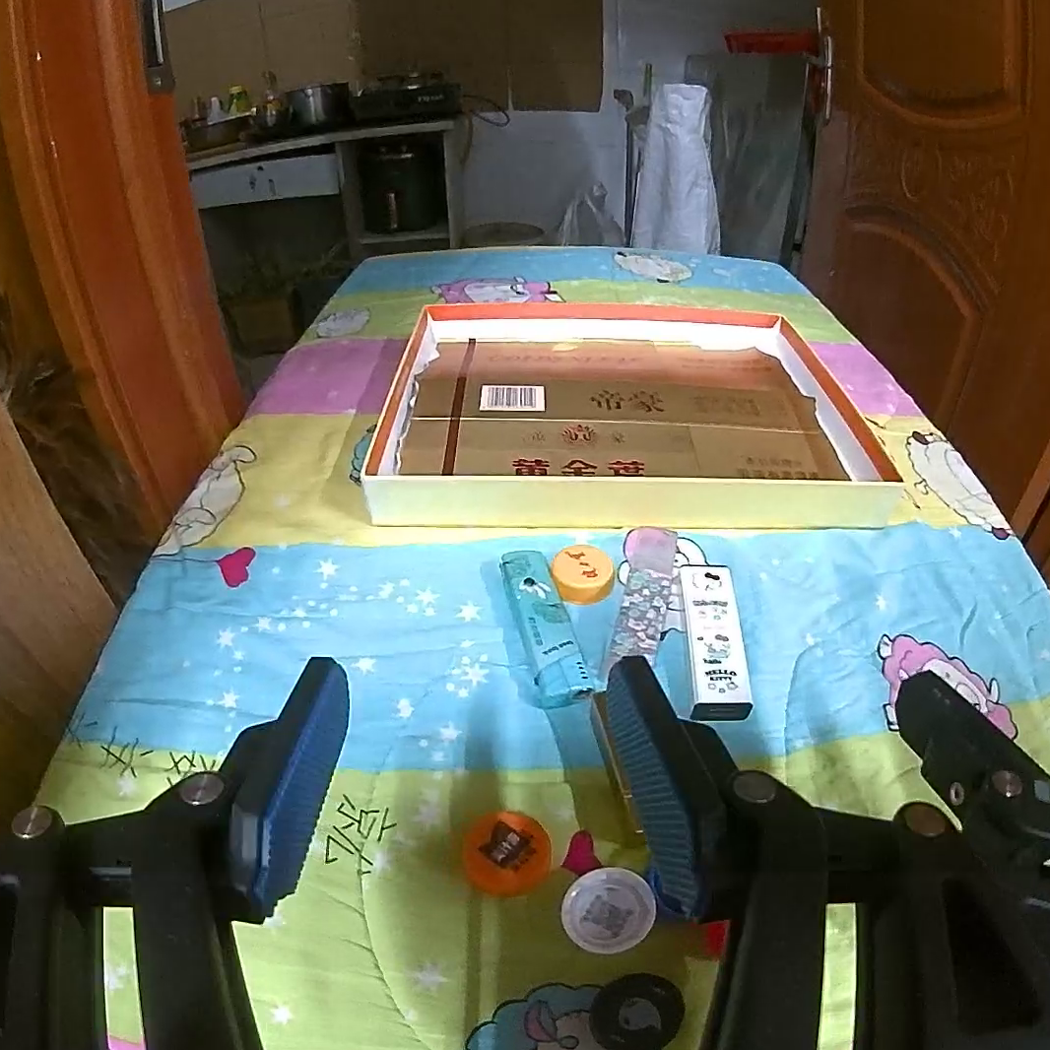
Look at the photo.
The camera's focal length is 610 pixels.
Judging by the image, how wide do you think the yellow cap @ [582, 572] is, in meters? 0.03 meters
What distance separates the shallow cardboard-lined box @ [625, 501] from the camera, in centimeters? 30 centimeters
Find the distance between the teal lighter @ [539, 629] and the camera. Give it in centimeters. 25 centimeters
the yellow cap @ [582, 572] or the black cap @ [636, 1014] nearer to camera the black cap
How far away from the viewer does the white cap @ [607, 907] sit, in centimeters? 16 centimeters
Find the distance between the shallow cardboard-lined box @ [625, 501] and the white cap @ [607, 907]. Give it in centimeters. 19 centimeters
